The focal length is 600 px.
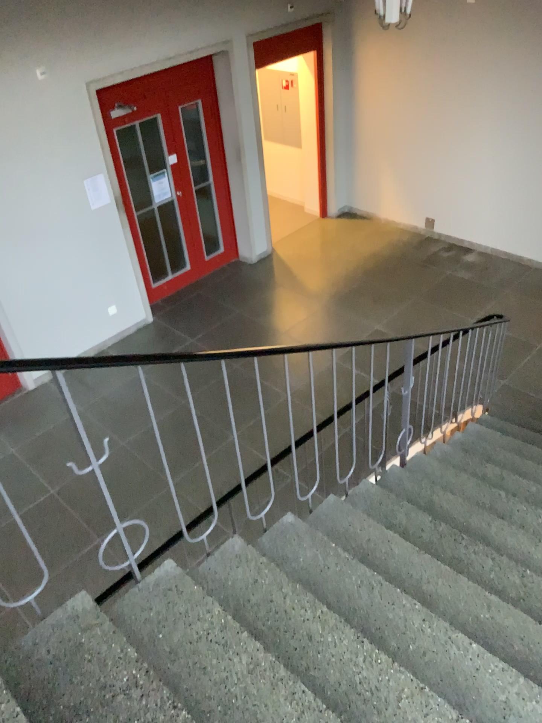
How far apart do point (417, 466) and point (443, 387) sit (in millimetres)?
519

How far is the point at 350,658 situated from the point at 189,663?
516 millimetres

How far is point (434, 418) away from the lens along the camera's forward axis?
3758mm

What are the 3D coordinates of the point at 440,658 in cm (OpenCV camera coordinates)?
(58, 103, 204)

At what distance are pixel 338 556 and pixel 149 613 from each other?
81 cm

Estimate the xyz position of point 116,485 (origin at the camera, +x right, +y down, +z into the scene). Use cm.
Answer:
(-110, 94, 430)

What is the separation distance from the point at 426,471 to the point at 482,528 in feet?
1.92

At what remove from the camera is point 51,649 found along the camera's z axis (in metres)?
1.69

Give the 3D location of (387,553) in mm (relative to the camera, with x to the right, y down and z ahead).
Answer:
(491, 837, 2531)

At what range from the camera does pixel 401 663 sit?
6.67ft

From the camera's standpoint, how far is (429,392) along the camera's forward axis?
3574 mm

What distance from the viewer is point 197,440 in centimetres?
206

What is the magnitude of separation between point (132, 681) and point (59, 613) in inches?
13.7

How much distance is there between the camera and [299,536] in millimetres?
2482

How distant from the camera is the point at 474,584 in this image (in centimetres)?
248

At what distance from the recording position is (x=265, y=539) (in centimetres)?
248

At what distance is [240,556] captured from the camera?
7.55 feet
